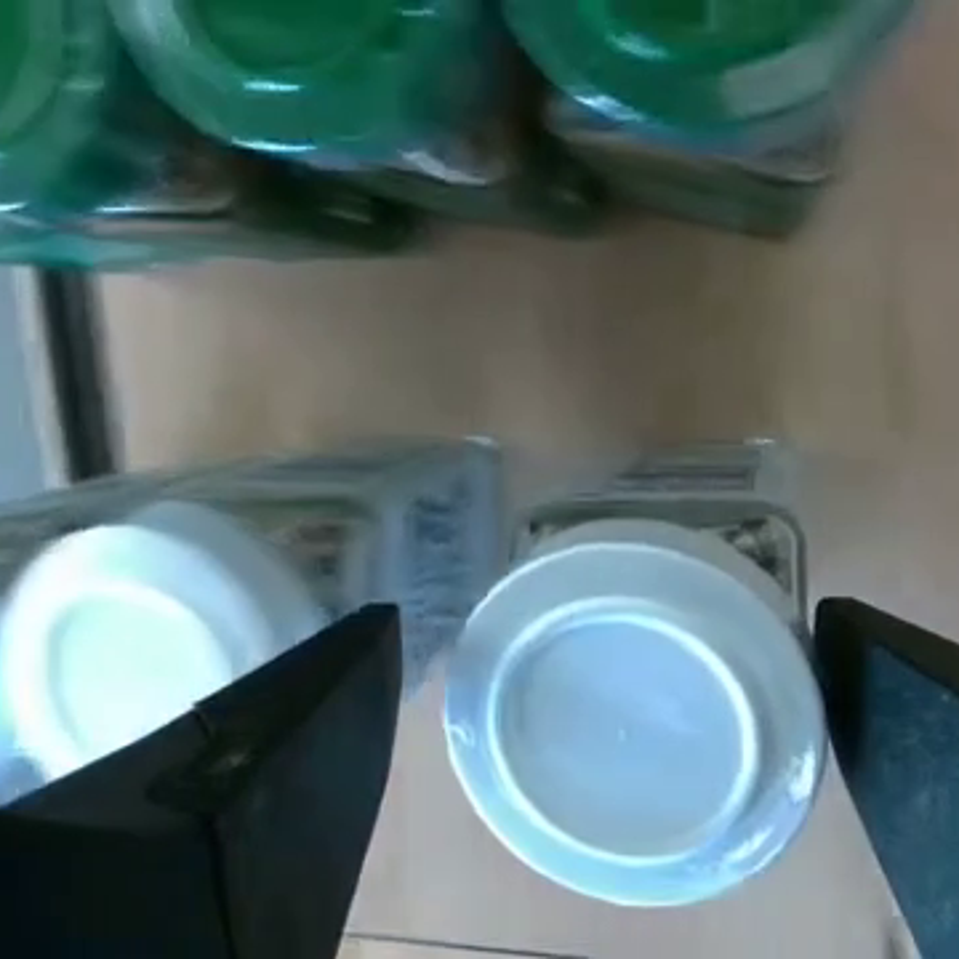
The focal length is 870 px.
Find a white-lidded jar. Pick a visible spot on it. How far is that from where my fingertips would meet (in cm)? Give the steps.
Where the fingertips would meet: pixel (615, 638), depth: about 11.0 cm
White-lidded jar: pixel (632, 707), depth: about 9.2 cm
Forward = object depth - fingertip depth = 9.2 - 11.0 = -1.8 cm
Right of the fingertips: about 0.0 cm
Down from the fingertips: about 0.4 cm
Distance = sqrt(forward^2 + right^2 + down^2) = sqrt((-1.8)^2 + 0.0^2 + 0.4^2) = 1.8 cm
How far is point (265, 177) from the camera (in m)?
0.14
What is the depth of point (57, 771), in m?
0.12
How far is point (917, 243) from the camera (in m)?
0.22
